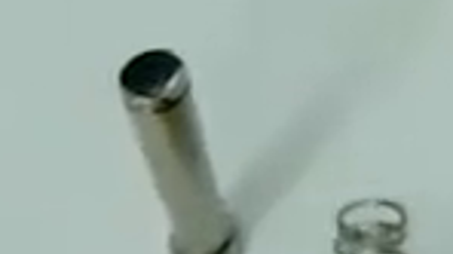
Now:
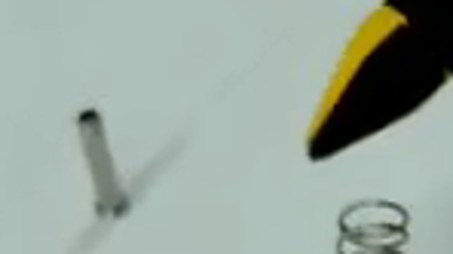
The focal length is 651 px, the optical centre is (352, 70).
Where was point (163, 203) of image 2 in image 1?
[331, 246]
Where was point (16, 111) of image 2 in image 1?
[18, 42]
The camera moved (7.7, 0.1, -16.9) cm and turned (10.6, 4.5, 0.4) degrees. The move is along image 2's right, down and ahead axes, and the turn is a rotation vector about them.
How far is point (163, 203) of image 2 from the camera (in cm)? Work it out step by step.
Match in image 1: (331, 246)
Lens distortion: too large to triangulate
Depth by eye ~ 30.3 cm
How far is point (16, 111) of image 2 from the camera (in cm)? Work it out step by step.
Match in image 1: (18, 42)
Lens distortion: too large to triangulate
Depth by eye ~ 34.7 cm
